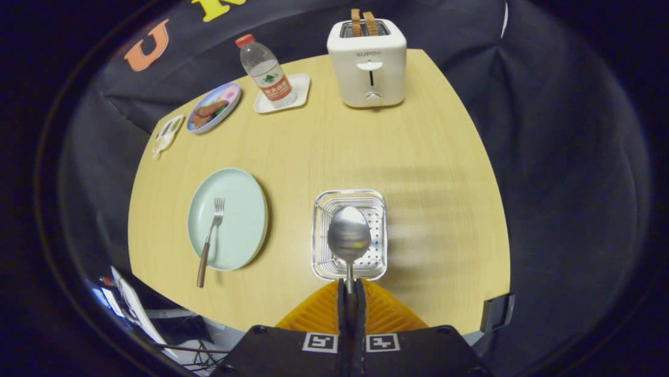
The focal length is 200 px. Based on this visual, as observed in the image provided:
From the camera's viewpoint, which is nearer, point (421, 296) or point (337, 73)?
point (421, 296)

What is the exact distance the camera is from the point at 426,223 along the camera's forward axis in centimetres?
26.6

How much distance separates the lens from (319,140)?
36.1 centimetres

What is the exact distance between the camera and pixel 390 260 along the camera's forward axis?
260 millimetres

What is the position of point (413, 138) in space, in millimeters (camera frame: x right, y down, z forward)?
(135, -103, 319)

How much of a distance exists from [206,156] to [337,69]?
385 mm

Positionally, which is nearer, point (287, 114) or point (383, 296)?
point (383, 296)

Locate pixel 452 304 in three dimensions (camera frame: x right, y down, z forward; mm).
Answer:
(173, 202, 211)

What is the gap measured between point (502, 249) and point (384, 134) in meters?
0.309

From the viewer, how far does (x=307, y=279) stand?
0.916 ft

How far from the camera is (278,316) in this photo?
10.43 inches

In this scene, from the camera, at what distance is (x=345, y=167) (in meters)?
0.330

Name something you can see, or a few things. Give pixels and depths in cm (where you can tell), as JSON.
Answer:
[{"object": "white toaster", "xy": [367, 63], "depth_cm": 23.7}, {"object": "spoon", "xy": [349, 235]}, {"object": "water bottle", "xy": [266, 73]}, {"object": "fork", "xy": [203, 264], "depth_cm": 27.4}, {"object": "small tray", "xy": [300, 84], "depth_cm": 42.7}, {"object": "wire cutlery holder", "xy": [379, 235]}]

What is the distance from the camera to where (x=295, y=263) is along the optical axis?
0.292m

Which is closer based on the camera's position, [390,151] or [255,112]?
[390,151]

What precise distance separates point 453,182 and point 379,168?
12.5 centimetres

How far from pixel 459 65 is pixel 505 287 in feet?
2.729

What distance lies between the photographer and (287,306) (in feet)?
0.881
